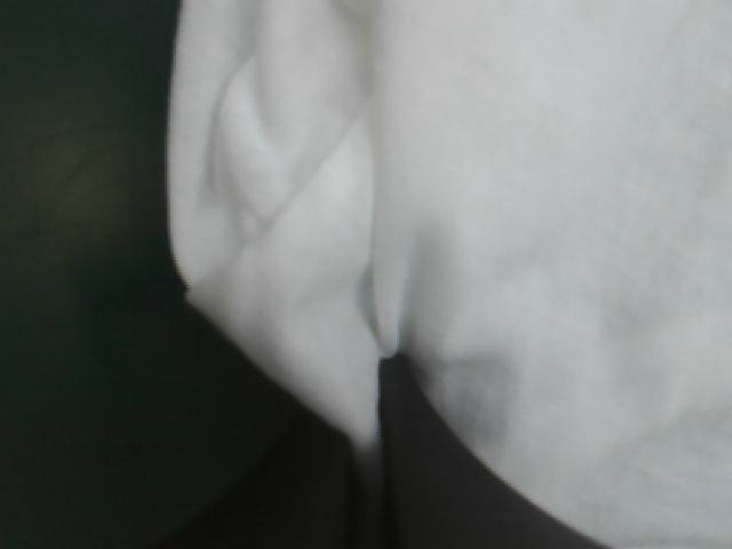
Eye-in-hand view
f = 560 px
Q1. How far into the scene is the point at [532, 196], counting from the camera? Use cm. Just the number.
A1. 10.9

Q2. How far into the scene is the point at [482, 300], counting from the camera? Use cm. Just the number.
A2. 10.8

Q3. How far into the scene is the point at [293, 349], counting from the camera? Use cm. Just the number.
A3. 10.0

Q4. How far into the scene is the point at [714, 343], counting from the camera? Use cm. Just the number.
A4. 11.6

